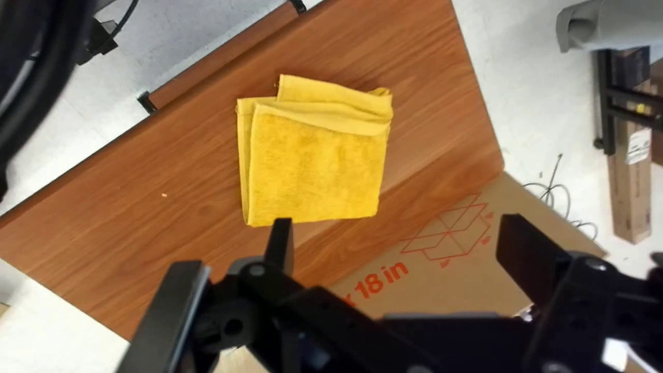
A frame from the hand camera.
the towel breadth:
18 cm
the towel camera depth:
48 cm
